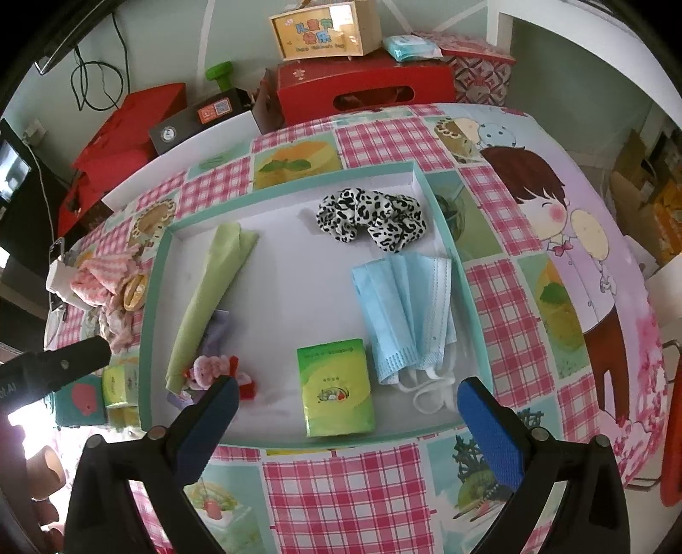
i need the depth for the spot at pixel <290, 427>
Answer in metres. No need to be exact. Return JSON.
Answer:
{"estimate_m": 0.18}
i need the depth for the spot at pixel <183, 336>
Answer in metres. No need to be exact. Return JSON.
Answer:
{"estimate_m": 0.18}
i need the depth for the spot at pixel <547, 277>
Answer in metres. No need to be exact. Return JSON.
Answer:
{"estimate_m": 0.19}
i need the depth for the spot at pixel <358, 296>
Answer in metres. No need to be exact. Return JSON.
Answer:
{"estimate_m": 0.19}
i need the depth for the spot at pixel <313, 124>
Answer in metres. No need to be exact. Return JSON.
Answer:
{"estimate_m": 0.32}
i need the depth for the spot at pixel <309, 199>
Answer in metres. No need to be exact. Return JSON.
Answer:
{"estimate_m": 0.26}
